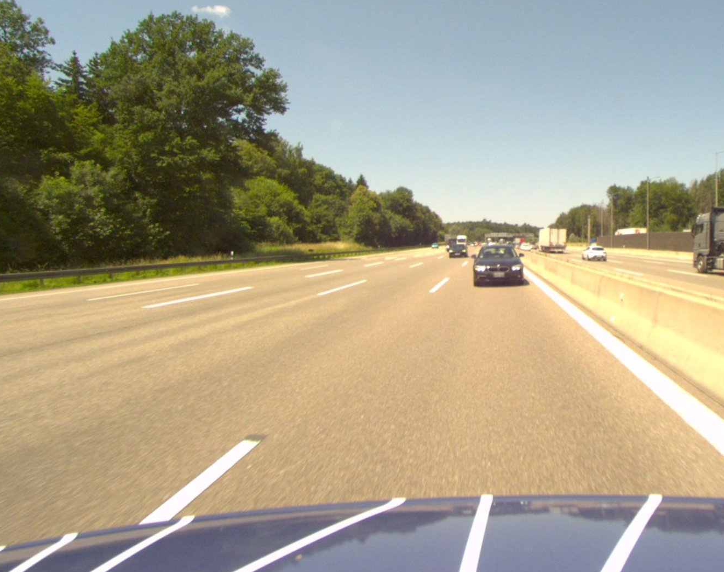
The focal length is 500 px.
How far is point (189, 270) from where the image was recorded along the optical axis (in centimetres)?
3682

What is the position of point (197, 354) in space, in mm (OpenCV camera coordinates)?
(-2390, 1052, 8888)

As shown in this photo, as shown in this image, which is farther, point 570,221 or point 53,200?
point 570,221

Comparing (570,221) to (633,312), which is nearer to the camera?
(633,312)

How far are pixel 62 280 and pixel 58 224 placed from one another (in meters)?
12.0

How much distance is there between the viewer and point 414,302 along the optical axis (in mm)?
14231

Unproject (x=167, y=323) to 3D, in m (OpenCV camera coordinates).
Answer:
(-4.09, 0.80, 12.82)

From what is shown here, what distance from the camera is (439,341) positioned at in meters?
8.44

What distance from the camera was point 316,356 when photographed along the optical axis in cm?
812

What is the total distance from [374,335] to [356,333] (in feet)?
1.22

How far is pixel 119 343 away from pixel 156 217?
44082 mm

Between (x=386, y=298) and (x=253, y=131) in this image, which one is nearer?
(x=386, y=298)

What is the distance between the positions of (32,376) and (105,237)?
39.7 meters

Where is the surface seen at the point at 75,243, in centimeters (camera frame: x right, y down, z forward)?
(-1999, -334, 4329)

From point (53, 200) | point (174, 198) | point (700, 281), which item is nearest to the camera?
point (700, 281)

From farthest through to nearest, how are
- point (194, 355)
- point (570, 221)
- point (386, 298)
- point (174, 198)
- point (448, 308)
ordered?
point (570, 221), point (174, 198), point (386, 298), point (448, 308), point (194, 355)

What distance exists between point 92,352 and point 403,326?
5207 mm

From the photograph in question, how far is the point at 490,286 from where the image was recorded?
17661 millimetres

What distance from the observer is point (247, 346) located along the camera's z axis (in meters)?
9.28

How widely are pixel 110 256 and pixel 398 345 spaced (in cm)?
4130

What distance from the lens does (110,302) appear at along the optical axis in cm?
1862

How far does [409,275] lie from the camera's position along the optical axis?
1021 inches

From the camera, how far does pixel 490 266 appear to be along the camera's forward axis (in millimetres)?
19139
